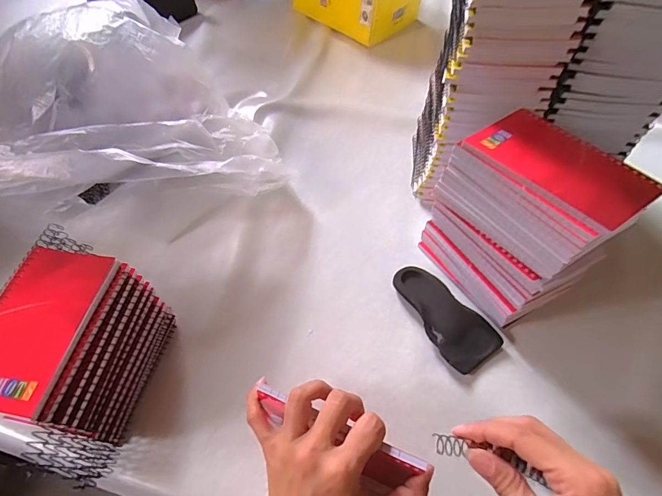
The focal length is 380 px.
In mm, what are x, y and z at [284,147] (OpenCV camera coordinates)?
(-73, -153, 583)

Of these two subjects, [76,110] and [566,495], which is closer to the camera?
[566,495]

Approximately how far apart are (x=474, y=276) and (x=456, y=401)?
0.422 feet

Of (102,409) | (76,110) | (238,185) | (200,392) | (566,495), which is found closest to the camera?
(566,495)

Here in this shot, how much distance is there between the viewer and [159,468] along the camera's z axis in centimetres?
32.6

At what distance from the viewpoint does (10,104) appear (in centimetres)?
39.1

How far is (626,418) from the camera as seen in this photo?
370mm

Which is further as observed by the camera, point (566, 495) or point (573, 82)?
point (573, 82)

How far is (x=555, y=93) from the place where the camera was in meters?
0.388

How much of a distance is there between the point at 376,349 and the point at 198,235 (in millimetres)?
262

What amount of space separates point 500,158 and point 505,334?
7.28 inches

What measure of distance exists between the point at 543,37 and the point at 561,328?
27.7 cm

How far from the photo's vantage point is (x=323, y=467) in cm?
25.9

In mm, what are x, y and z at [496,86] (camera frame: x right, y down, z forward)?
(151, -150, 378)

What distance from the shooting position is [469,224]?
1.300 feet

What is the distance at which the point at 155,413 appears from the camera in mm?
353

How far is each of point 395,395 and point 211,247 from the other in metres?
0.273

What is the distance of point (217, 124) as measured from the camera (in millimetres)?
462

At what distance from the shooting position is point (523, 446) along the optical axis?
0.259 m

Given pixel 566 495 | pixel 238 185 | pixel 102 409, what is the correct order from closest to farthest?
pixel 566 495 → pixel 102 409 → pixel 238 185

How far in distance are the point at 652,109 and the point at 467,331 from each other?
26.2 cm

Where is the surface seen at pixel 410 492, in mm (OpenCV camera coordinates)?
(54, 172, 278)

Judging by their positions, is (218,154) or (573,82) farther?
(218,154)
